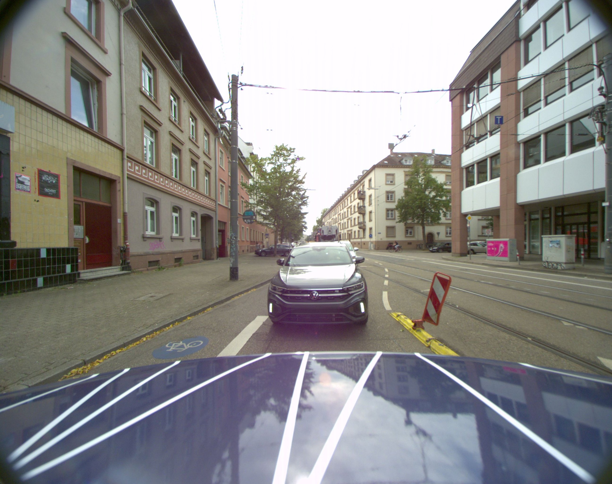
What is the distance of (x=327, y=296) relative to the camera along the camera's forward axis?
3211 millimetres

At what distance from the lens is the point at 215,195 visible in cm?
1851

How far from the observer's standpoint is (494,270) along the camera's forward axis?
12.1 m

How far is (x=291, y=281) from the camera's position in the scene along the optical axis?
13.0 ft

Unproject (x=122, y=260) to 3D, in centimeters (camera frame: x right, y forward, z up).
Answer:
(-737, 857, -63)

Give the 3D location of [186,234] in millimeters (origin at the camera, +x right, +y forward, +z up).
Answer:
(-7708, 13679, 646)

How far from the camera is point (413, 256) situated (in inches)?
909

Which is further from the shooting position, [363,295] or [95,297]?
[95,297]

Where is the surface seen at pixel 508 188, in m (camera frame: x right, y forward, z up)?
(13.83, 14.77, 3.86)

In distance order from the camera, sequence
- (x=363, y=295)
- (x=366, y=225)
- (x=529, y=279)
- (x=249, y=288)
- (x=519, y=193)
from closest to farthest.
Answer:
(x=363, y=295), (x=249, y=288), (x=529, y=279), (x=519, y=193), (x=366, y=225)

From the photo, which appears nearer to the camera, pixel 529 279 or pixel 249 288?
pixel 249 288

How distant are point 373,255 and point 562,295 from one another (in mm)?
18142

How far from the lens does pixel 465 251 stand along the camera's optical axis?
19.1 meters

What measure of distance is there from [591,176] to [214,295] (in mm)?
18183

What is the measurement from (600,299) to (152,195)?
54.9ft

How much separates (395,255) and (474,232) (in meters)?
27.2

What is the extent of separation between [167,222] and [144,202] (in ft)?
5.83

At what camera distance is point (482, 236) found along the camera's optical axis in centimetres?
4128

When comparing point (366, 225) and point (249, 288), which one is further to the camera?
point (366, 225)

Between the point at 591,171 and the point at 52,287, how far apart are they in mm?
22319

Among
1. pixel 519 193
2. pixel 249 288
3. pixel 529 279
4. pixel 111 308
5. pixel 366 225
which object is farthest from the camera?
pixel 366 225

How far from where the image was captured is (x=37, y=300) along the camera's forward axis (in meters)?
5.37

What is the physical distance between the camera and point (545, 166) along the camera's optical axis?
12814 mm
